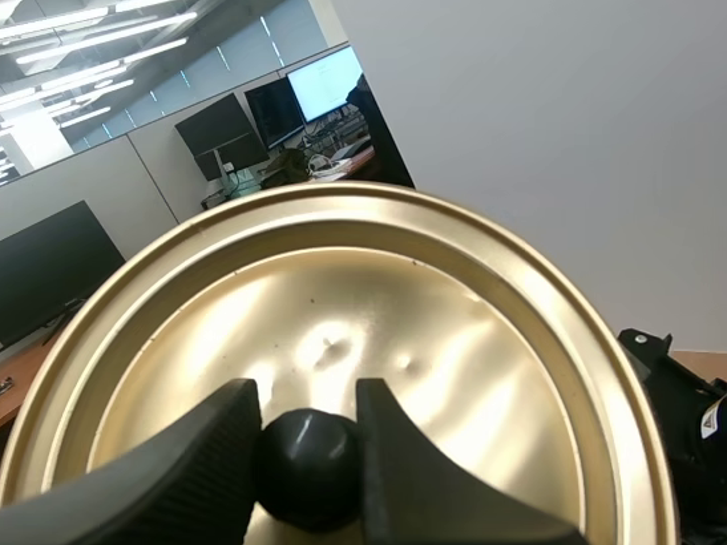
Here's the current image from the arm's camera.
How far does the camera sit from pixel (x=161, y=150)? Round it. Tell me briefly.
Pixel (x=161, y=150) lies at roughly 325 centimetres from the camera.
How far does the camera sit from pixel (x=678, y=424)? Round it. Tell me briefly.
Pixel (x=678, y=424) lies at roughly 32 centimetres from the camera.
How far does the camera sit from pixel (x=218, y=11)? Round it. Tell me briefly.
Pixel (x=218, y=11) lies at roughly 454 centimetres from the camera.
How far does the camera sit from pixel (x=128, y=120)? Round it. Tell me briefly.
Pixel (x=128, y=120) lies at roughly 436 centimetres from the camera.
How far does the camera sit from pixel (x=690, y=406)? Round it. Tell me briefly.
Pixel (x=690, y=406) lies at roughly 32 centimetres from the camera.
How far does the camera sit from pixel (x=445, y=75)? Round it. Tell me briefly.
Pixel (x=445, y=75) lies at roughly 62 centimetres from the camera.
